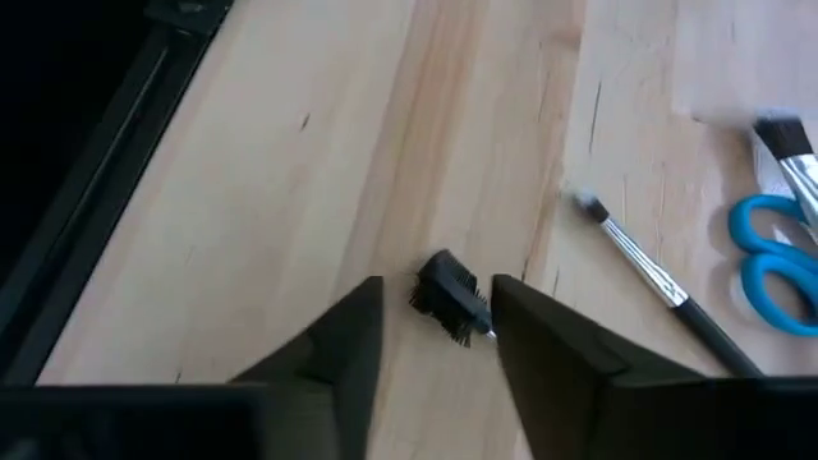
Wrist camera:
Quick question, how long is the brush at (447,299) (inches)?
1.2 in

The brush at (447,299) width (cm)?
1.8 cm

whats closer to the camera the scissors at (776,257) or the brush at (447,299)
the brush

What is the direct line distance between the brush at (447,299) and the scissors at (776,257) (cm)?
13.6 cm

